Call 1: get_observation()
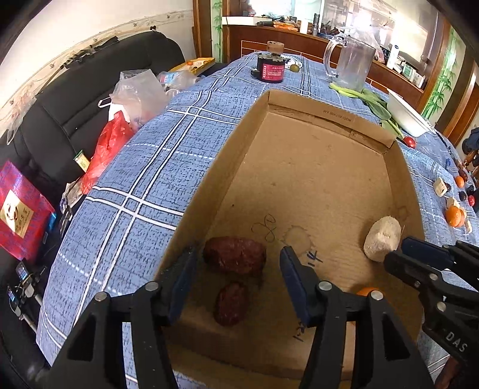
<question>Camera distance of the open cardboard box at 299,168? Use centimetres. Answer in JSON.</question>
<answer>{"value_cm": 18.7}</answer>
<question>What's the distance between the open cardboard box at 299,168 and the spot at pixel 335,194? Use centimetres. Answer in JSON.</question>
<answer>{"value_cm": 4.7}</answer>
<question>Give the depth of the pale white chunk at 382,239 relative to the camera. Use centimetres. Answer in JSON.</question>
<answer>{"value_cm": 11.3}</answer>
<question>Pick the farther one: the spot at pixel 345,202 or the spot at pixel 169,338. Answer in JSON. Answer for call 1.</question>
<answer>{"value": "spot at pixel 345,202"}</answer>
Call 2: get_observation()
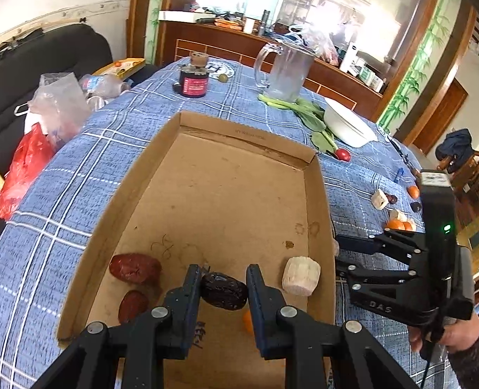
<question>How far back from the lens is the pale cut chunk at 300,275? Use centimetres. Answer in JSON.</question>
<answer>{"value_cm": 17.4}</answer>
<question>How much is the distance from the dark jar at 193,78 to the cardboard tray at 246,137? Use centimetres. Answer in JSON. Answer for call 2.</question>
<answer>{"value_cm": 17.8}</answer>
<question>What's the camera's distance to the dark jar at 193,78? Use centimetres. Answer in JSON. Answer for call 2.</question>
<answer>{"value_cm": 35.9}</answer>
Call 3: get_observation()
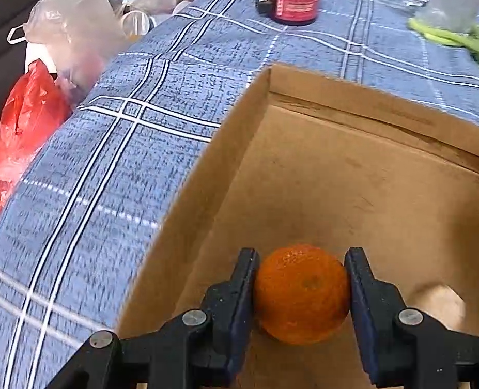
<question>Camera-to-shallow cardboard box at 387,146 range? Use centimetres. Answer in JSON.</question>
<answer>{"value_cm": 21.1}</answer>
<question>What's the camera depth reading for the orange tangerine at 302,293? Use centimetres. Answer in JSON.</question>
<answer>{"value_cm": 9.5}</answer>
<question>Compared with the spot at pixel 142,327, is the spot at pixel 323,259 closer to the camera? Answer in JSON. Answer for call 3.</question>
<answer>{"value": true}</answer>
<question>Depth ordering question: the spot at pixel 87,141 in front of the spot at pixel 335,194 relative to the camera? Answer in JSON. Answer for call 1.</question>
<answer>{"value": false}</answer>
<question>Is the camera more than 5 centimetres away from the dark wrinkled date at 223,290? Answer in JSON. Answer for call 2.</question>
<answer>{"value": true}</answer>
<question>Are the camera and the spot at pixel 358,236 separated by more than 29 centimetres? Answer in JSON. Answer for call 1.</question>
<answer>{"value": false}</answer>
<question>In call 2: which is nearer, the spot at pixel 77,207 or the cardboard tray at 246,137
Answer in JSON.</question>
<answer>{"value": "spot at pixel 77,207"}</answer>
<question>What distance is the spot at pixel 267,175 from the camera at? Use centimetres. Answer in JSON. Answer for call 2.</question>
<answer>{"value_cm": 28.9}</answer>
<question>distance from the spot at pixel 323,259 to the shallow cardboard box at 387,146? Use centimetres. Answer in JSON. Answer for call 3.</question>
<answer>{"value_cm": 14.5}</answer>
